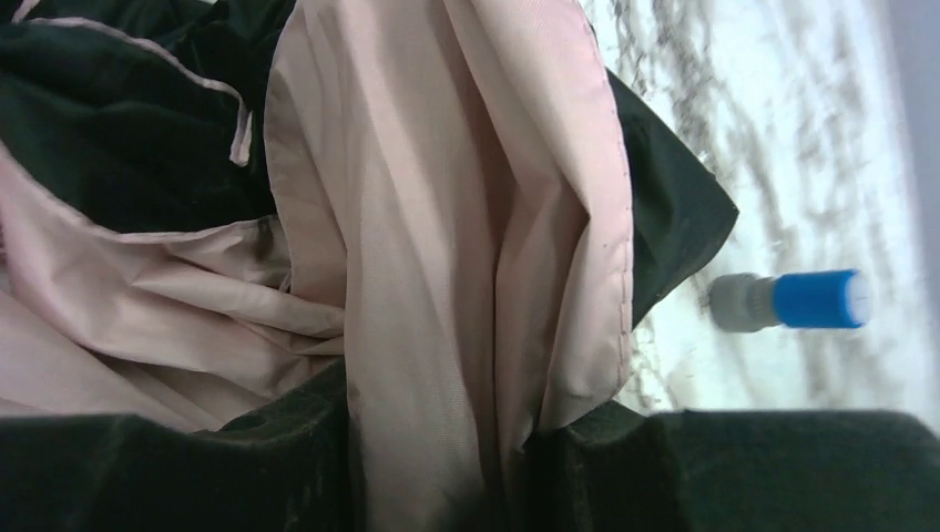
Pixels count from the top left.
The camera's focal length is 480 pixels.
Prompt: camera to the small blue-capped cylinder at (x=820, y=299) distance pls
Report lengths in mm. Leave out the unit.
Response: 219

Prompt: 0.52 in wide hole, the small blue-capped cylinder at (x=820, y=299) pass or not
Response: no

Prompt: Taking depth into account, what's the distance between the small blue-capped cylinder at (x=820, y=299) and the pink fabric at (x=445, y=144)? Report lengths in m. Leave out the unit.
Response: 0.221

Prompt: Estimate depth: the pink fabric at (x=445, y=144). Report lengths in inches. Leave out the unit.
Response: 2.9

